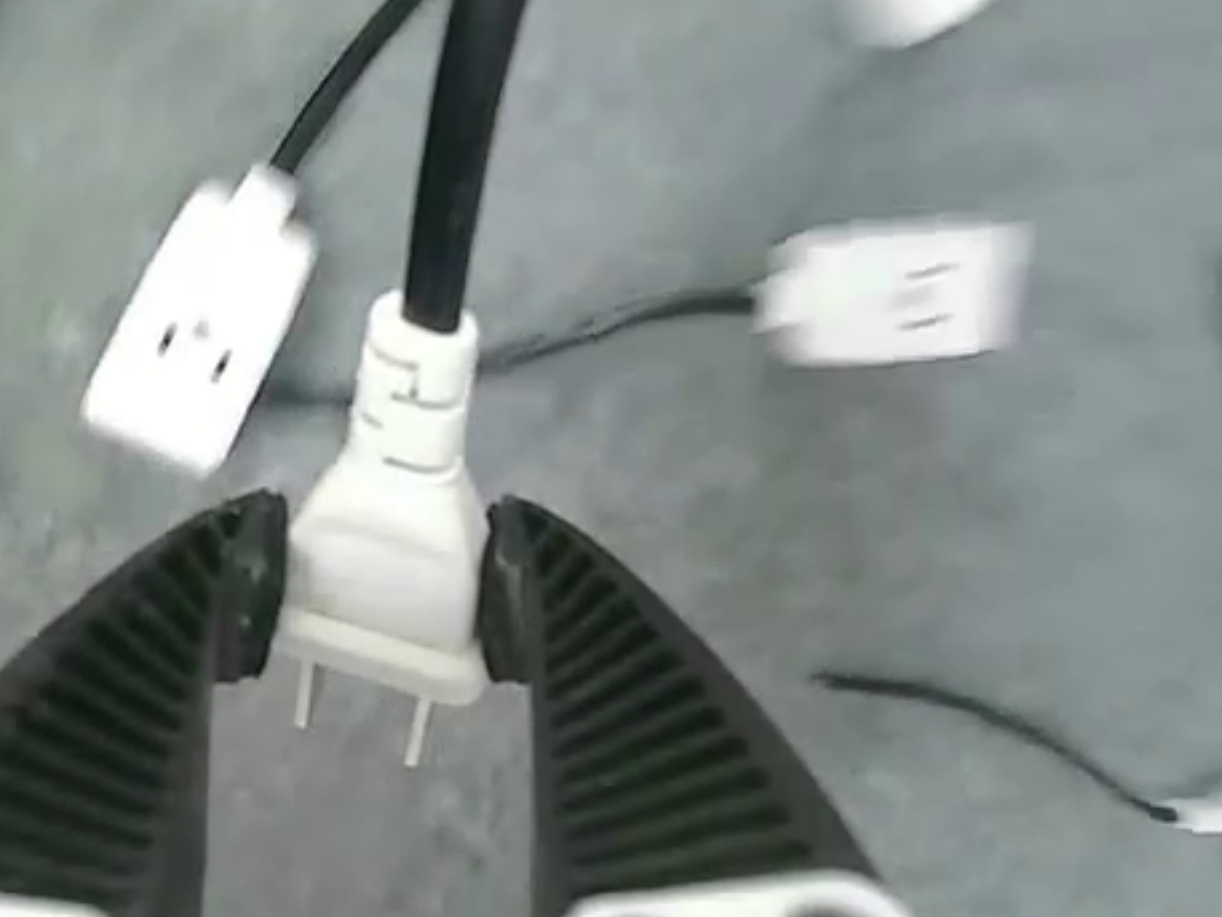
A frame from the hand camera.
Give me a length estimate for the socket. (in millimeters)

roughly 65 millimetres

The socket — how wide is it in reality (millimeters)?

roughly 30 millimetres

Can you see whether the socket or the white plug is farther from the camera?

the socket

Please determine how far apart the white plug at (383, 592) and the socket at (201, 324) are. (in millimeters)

roughly 121 millimetres

